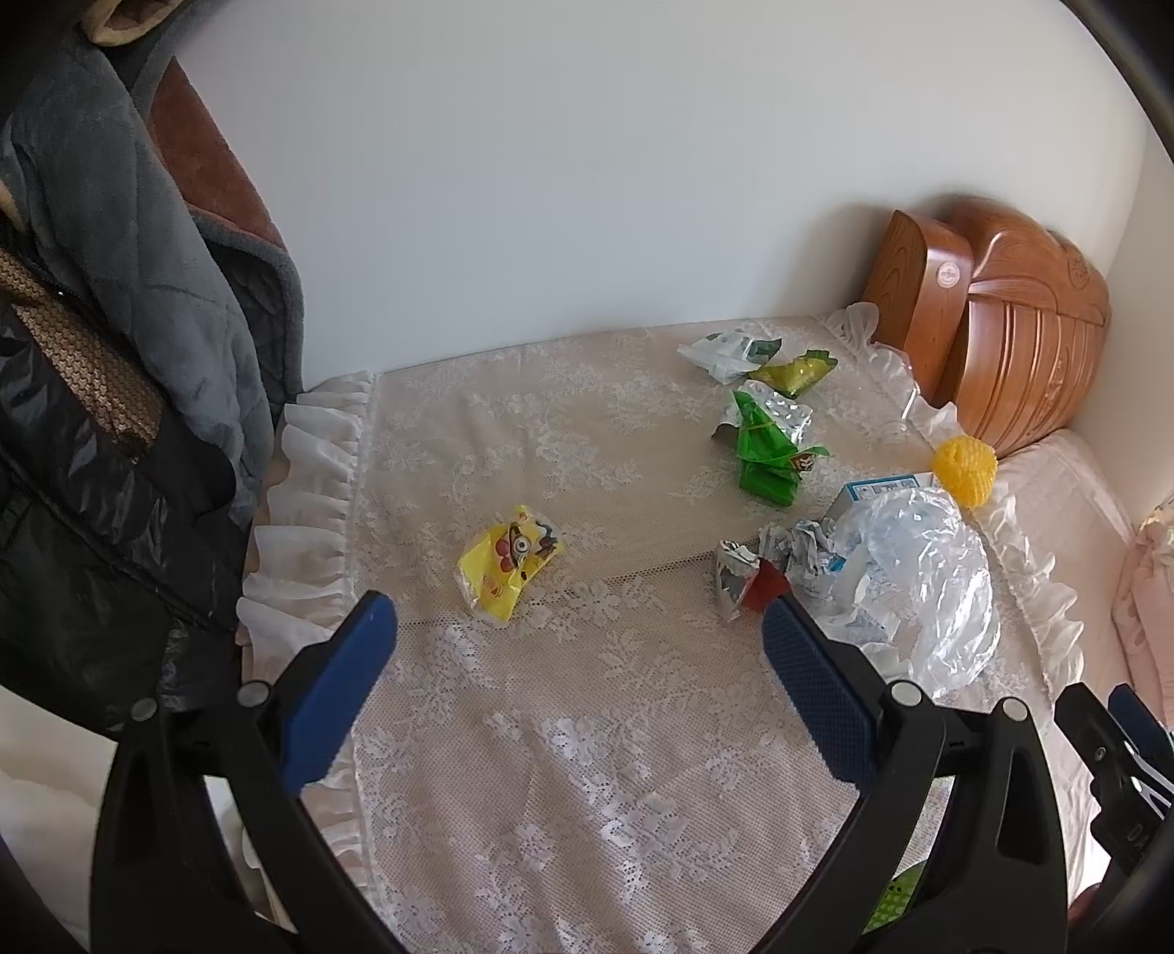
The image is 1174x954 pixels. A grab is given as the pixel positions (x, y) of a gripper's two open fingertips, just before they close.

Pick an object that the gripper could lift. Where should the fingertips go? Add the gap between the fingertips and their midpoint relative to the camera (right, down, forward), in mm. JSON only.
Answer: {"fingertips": [[724, 454], [823, 470]], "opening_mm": 90, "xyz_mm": [162, -13, 344]}

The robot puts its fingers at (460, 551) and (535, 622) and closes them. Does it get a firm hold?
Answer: Yes

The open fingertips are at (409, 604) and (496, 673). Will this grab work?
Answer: No

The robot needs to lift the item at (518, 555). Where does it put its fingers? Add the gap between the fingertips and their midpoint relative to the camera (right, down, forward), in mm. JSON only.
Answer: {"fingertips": [[458, 608], [554, 526]], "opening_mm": 89, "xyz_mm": [-48, 60, 301]}

